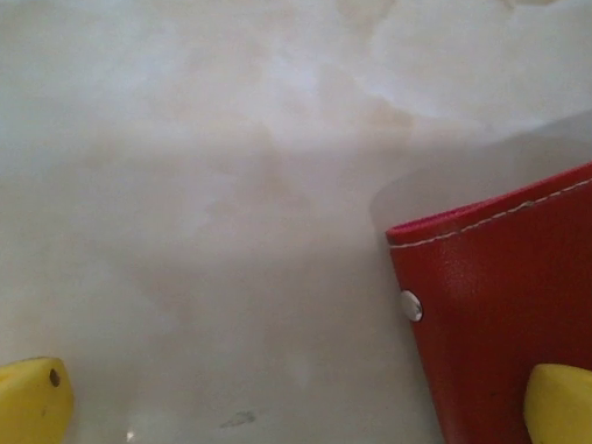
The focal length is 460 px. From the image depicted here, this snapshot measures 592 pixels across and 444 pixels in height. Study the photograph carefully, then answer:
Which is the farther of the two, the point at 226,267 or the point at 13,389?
the point at 226,267

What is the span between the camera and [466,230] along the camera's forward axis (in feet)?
0.282

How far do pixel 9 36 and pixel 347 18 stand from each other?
0.071 metres

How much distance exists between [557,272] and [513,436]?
0.115 feet

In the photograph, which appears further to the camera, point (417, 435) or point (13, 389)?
point (417, 435)

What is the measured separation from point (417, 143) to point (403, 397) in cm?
5.7

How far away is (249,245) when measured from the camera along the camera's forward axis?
0.327ft

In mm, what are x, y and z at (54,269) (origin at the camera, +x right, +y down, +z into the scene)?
(-51, 10, 97)

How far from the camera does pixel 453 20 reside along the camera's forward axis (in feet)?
0.328

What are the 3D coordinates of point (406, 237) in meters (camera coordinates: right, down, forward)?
(0.021, 0.003, 0.087)

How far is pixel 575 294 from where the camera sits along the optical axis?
0.090 m

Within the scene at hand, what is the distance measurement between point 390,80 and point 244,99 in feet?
0.106

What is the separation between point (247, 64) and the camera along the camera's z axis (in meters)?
0.097

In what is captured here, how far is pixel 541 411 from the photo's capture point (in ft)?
0.296

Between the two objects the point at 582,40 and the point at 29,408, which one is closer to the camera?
the point at 29,408

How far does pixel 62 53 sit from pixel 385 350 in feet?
0.310

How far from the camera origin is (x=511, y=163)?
10.3 cm

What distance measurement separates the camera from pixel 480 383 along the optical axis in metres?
0.090

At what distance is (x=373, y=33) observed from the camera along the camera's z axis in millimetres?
99

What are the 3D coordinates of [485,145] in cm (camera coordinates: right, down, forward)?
(4.2, -1.7, 10.2)
